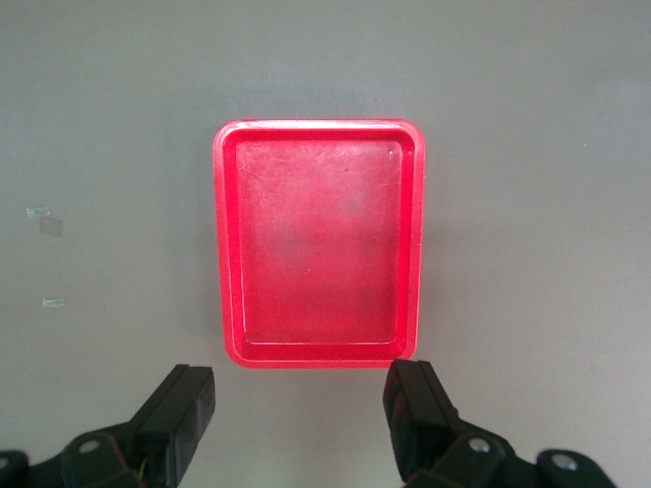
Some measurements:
**Question:** quick q: point column 125, row 103 under 20 cm from the cam? Return JSON.
**Answer:** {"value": false}

**Question:** Can you tell how far point column 427, row 241 is from the camera? Use centimetres. Return JSON.
**Answer:** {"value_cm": 54.0}

**Question:** Tell me the distance from the camera to point column 627, row 188. Use centimetres. Return JSON.
**Answer:** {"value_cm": 52.3}

**Question:** Range to point column 220, row 228? Use centimetres. Return JSON.
**Answer:** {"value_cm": 51.3}

**Question:** Would you say point column 283, row 297 sits under 100 cm away from the camera? Return JSON.
**Answer:** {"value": true}

